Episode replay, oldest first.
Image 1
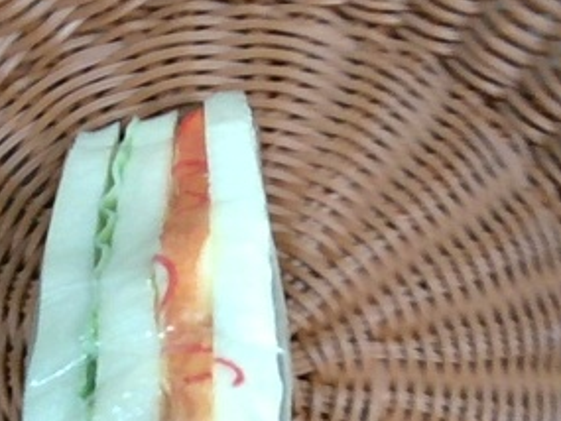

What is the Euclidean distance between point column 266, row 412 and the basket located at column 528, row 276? 0.12 m
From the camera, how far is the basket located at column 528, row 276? 0.23 m
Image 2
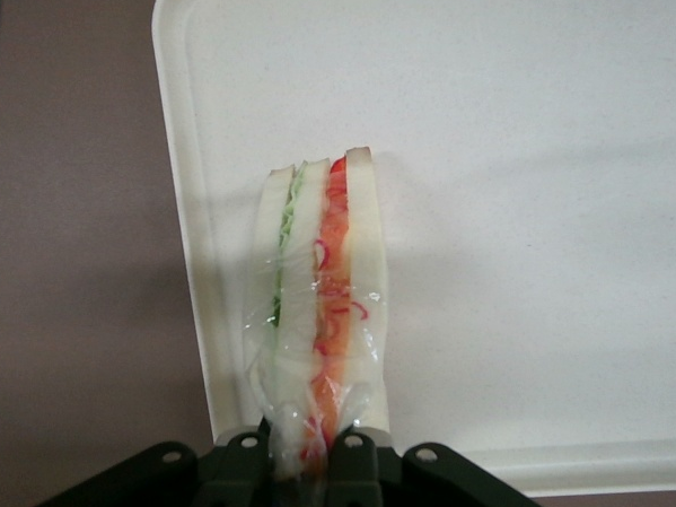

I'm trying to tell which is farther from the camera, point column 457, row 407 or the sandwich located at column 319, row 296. point column 457, row 407
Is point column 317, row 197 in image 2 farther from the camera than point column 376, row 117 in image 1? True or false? false
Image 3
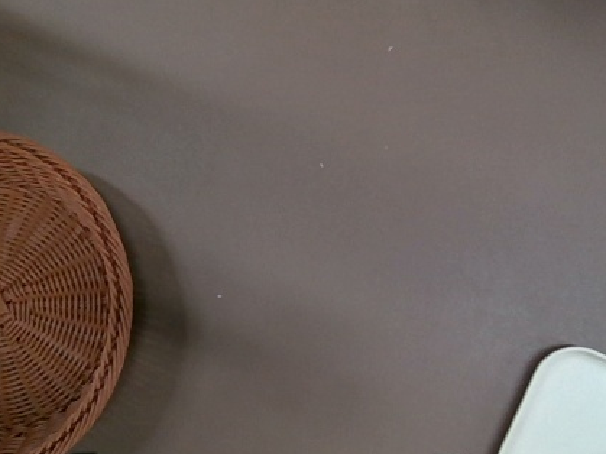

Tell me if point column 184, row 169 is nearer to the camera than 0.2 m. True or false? false
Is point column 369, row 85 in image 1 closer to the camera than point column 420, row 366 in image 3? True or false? true
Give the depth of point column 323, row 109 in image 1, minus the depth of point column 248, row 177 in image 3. -0.27 m
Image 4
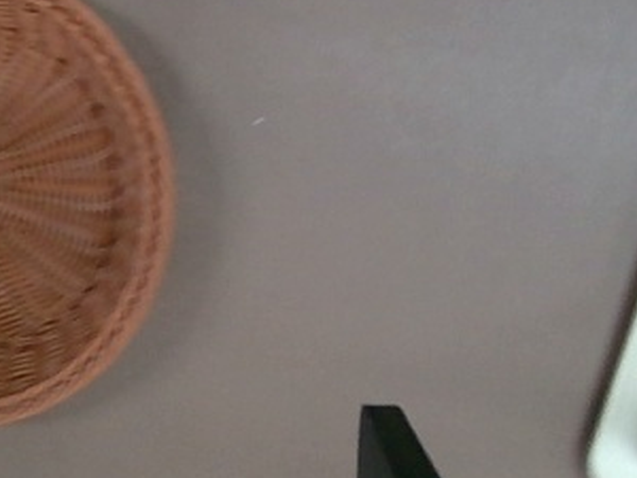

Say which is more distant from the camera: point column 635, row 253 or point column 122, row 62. point column 635, row 253
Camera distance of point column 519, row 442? 0.59 m
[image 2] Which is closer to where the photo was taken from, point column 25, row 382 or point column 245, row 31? point column 245, row 31
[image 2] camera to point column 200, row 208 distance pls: 0.22 m
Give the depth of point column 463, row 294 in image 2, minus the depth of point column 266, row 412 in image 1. 0.08 m
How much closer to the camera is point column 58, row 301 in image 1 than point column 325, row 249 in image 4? 0.39 m
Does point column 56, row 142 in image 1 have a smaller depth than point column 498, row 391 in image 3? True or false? true
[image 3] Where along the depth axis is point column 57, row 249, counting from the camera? 0.49 m
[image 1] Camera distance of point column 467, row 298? 0.22 m
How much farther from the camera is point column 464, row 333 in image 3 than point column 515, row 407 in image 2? 0.23 m
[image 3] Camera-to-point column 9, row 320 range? 0.49 m
